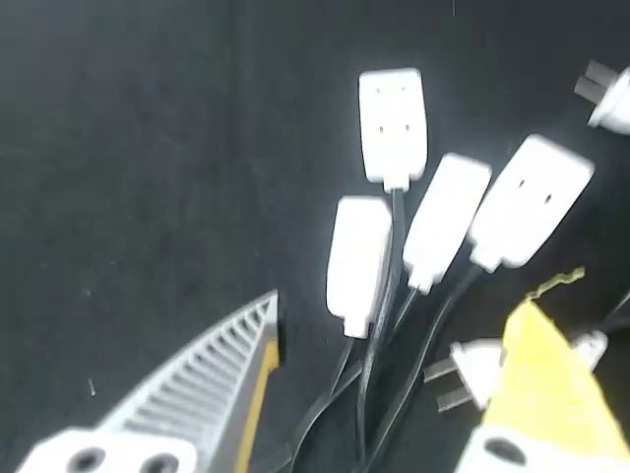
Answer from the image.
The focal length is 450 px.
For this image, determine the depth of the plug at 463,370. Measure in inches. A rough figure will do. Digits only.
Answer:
7
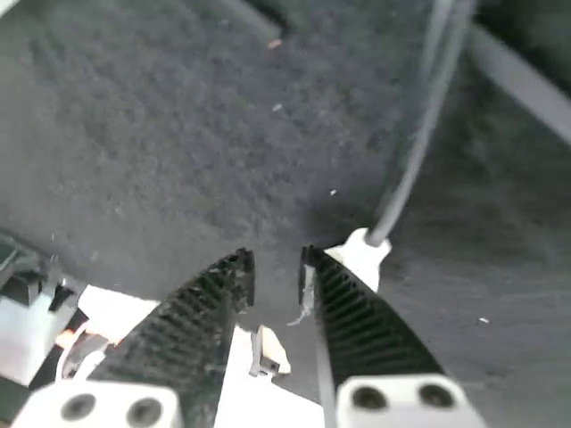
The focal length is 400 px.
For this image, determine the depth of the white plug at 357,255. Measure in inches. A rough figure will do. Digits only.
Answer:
5
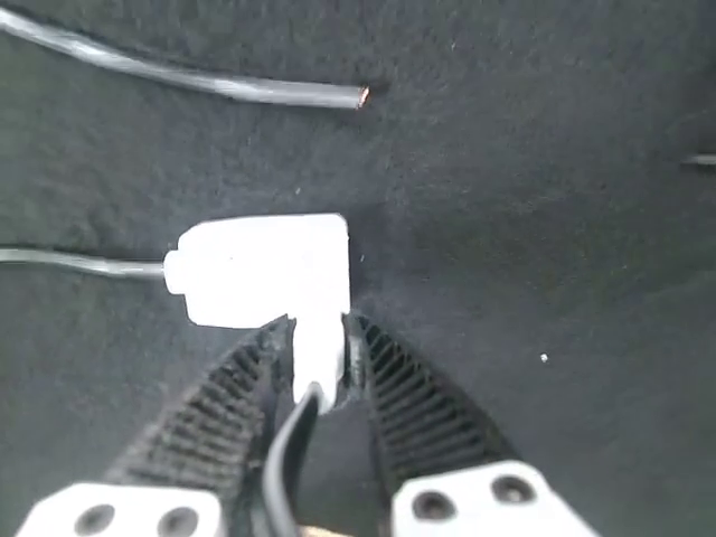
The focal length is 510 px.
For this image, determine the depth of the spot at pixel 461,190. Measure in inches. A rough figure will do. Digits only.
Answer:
6
